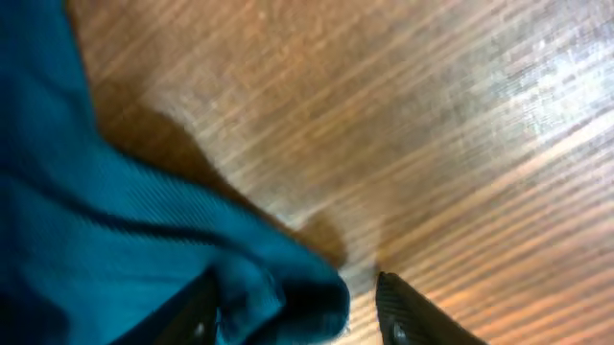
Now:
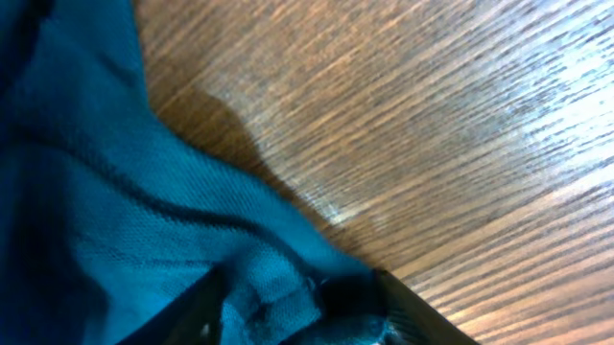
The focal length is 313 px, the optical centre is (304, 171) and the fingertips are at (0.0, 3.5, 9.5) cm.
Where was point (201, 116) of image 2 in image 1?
[148, 133]
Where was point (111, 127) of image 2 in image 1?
[54, 145]
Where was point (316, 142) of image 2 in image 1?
[260, 154]
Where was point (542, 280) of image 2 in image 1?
[505, 257]
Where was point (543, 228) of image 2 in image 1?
[498, 210]
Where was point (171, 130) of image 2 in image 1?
[118, 148]
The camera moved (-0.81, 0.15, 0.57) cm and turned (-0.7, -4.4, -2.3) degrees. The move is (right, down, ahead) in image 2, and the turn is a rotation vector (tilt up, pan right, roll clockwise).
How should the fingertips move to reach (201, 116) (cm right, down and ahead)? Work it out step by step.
Match in image 1: (148, 133)
Lens distortion: small
With the camera's turn undone = (148, 133) rotated by (0.7, 4.4, 2.3) degrees = (178, 125)
Parallax in x = 178 - 201 = -23 px
Pixels from centre = 178 - 304 = -126 px
Depth = (focal length * move right - pixels from centre * move ahead) / parallax = (313 * (-0.81) - (-126) * 0.57) / (-23) = (-253.53 - (-71.82)) / (-23) = -181.71 / (-23) = 7.9 cm
Right of the camera = (x - centre x) * depth / focal length = (201 - 304) * 7.9 / 313 = -2.6 cm
Down from the camera = (y - centre y) * depth / focal length = (116 - 171) * 7.9 / 313 = -1.4 cm
From the fingertips = (right, down, depth) - fingertips = (-2.6, -1.4, 7.9) - (0.0, 3.5, 9.5) = (-2.6, -4.9, -1.6) cm
Would the fingertips close on that exact spot? no
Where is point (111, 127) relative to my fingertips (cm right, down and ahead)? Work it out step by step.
Match in image 1: (54, 145)
Lens distortion: small, but the parallax is too slight for a reliable depth
Estimated depth ≈ 7.5 cm
Right of the camera = (x - centre x) * depth / focal length = (111 - 304) * 7.5 / 313 = -4.6 cm
Down from the camera = (y - centre y) * depth / focal length = (127 - 171) * 7.5 / 313 = -1.1 cm
From the fingertips = (right, down, depth) - fingertips = (-4.6, -1.1, 7.5) - (0.0, 3.5, 9.5) = (-4.6, -4.6, -2.0) cm
Would the fingertips close on that exact spot? no
